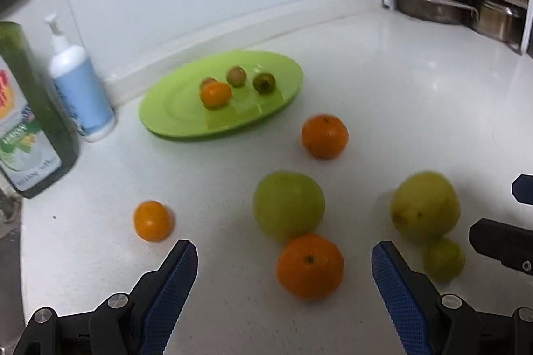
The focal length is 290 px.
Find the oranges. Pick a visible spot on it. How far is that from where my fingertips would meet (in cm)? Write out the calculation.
Where the fingertips would meet: pixel (283, 243), depth ~ 13.1 cm
Oranges: pixel (310, 267), depth ~ 15.4 cm
Ahead = object depth - fingertip depth = 15.4 - 13.1 = 2.3 cm
Right of the fingertips ~ 1.5 cm
Down from the fingertips ~ 2.0 cm
Straight-line distance = sqrt(ahead**2 + right**2 + down**2) = sqrt(2.3**2 + 1.5**2 + 2.0**2) = 3.4 cm
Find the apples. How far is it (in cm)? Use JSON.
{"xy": [290, 205], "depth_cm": 17.9}
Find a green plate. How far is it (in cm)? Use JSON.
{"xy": [176, 113], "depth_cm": 34.5}
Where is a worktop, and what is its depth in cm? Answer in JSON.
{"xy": [427, 96], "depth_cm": 33.4}
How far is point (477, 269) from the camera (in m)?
0.166
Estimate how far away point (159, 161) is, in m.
0.291
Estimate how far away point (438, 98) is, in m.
0.329
